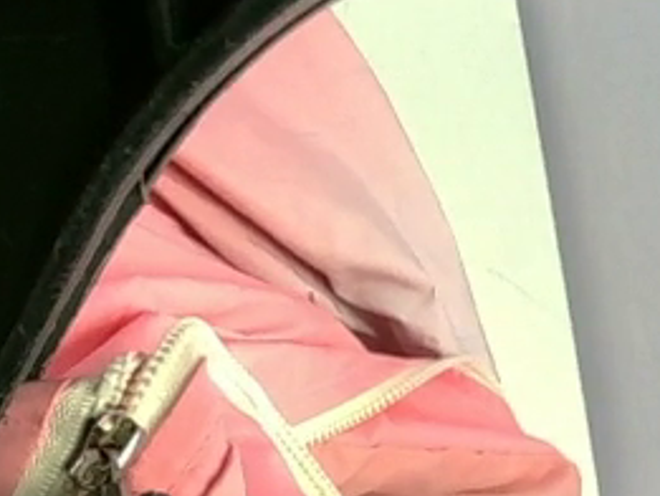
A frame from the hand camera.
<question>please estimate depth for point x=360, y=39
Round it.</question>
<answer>The distance between the lens and point x=360, y=39 is 56 centimeters.</answer>
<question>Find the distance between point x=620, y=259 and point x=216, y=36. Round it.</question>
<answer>A string stretched from point x=620, y=259 to point x=216, y=36 would measure 62 centimeters.</answer>
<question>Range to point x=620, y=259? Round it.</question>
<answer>The range from the camera to point x=620, y=259 is 69 centimeters.</answer>
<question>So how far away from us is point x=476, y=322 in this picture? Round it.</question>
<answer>From the viewpoint of this photo, point x=476, y=322 is 47 centimeters away.</answer>
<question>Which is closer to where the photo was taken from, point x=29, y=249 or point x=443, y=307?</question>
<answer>Of point x=29, y=249 and point x=443, y=307, the lower depth value goes to point x=29, y=249.</answer>
